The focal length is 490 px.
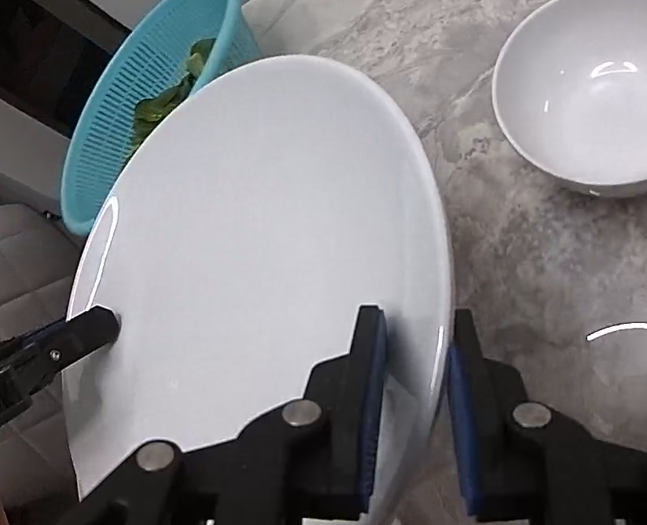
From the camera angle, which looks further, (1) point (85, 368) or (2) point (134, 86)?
(2) point (134, 86)

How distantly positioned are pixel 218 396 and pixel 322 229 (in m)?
0.083

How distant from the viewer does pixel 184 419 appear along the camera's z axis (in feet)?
0.651

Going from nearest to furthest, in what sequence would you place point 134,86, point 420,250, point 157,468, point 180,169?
point 157,468 < point 420,250 < point 180,169 < point 134,86

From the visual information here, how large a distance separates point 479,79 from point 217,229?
0.607 ft

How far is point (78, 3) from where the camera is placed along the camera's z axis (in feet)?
7.484

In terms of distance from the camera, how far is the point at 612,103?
212 millimetres

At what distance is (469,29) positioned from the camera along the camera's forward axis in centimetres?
29.0

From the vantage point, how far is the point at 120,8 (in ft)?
3.199

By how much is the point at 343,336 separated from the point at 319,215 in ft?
0.144

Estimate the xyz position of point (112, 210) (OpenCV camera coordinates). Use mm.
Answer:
(-120, -26, 254)

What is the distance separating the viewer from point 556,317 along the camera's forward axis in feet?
0.686

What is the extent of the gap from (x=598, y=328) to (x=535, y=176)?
0.089 metres

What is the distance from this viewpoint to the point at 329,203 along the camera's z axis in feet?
0.542

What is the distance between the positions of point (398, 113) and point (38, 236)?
75.0 centimetres

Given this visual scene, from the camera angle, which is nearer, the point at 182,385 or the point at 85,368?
the point at 182,385

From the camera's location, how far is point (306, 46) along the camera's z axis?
398 mm

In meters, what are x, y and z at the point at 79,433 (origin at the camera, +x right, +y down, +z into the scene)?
(-0.132, 0.092, 0.221)

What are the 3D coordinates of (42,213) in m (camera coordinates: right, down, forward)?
(-0.475, -0.064, 0.706)

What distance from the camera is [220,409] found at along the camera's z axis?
0.187 meters

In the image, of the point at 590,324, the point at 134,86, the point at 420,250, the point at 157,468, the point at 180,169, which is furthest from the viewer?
the point at 134,86

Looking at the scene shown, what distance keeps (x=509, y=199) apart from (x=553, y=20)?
100 millimetres

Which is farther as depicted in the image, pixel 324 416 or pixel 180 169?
pixel 180 169
